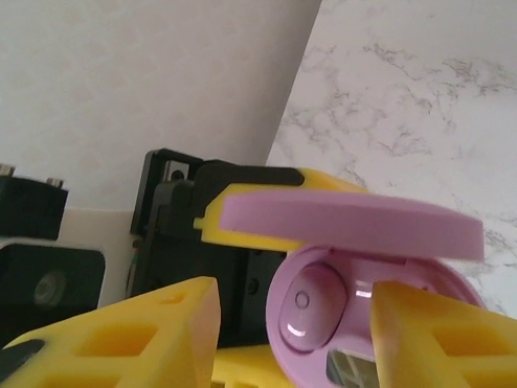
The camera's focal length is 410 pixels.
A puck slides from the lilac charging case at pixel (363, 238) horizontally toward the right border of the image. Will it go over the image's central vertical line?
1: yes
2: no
2
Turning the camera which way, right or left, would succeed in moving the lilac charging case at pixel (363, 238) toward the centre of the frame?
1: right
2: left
1
